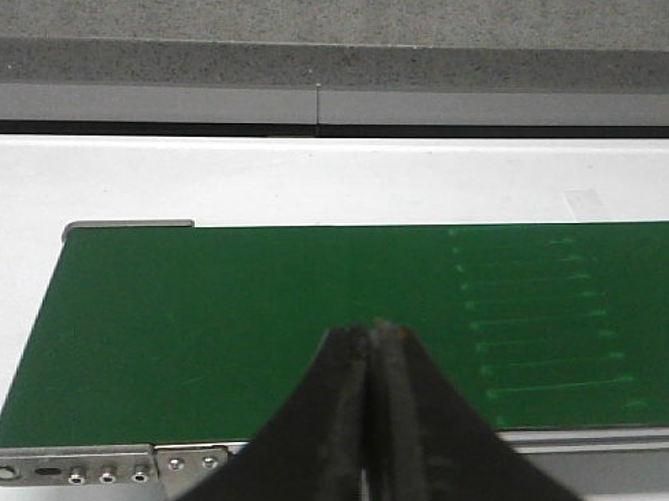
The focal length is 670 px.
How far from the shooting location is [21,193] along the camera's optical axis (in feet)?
1.810

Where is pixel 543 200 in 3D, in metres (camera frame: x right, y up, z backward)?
(0.175, 0.042, -0.556)

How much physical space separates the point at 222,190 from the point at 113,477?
0.919ft

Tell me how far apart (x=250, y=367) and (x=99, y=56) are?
0.329m

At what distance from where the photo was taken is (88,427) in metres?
0.333

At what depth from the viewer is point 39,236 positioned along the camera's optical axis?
1.699ft

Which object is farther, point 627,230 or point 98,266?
point 627,230

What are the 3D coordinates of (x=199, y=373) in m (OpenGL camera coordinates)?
(-0.069, -0.063, -0.355)

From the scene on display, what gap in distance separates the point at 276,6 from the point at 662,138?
1.250 feet

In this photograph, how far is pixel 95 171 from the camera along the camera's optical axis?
57.4 cm

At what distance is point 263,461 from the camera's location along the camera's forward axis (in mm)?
76

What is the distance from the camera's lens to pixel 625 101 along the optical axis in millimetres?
597

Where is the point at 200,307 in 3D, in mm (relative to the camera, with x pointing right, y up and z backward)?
(-75, -32, -386)

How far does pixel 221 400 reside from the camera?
0.344 metres

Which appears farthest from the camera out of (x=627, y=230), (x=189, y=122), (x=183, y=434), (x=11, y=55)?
(x=189, y=122)

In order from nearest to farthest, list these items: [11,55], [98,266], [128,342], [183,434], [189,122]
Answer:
1. [183,434]
2. [128,342]
3. [98,266]
4. [11,55]
5. [189,122]

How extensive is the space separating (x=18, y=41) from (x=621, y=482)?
53.3 cm

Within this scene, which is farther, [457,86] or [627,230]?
[457,86]

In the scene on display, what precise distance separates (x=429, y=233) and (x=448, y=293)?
0.051 m

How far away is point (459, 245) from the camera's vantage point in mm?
422

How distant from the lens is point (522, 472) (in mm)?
74

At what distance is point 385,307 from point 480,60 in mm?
272
